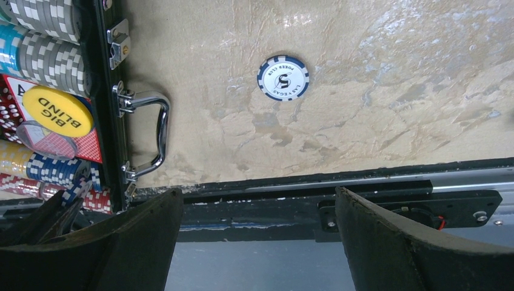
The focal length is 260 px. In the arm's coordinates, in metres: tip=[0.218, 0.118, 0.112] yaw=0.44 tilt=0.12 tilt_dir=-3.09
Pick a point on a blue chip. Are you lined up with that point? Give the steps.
Blue chip: pixel (282, 77)
Spot straight below the gripper: (272, 96)
Error right in the image ≈ 0.008 m
Error up in the image ≈ 0.019 m
Image right, in the arm's axes = (cos(yaw), sin(yaw)) = (cos(0.44), sin(0.44)) = (0.905, 0.426)
Image up, in the arm's axes = (-sin(yaw), cos(yaw)) = (-0.426, 0.905)
Move = error right × image right + error up × image up = 0.008 × (0.905, 0.426) + 0.019 × (-0.426, 0.905) = (-0.001, 0.021) m
New position = tip + move = (0.218, 0.118) + (-0.001, 0.021) = (0.217, 0.139) m
Length of the move = √((-0.001)² + 0.021²) = 0.021 m
Lined up (within 0.02 m)? 0.021 ≥ 0.02, so no
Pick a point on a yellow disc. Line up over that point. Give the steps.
Yellow disc: pixel (56, 109)
Spot straight below the gripper: (272, 96)
Error right in the image ≈ -0.169 m
Error up in the image ≈ 0.001 m
Image right, in the arm's axes = (cos(yaw), sin(yaw)) = (cos(0.44), sin(0.44)) = (0.905, 0.426)
Image up, in the arm's axes = (-sin(yaw), cos(yaw)) = (-0.426, 0.905)
Move = error right × image right + error up × image up = -0.169 × (0.905, 0.426) + 0.001 × (-0.426, 0.905) = (-0.153, -0.071) m
New position = tip + move = (0.218, 0.118) + (-0.153, -0.071) = (0.065, 0.047) m
Length of the move = √((-0.153)² + (-0.071)²) = 0.169 m
Lined up before the move (within 0.02 m)? 0.169 ≥ 0.02, so no
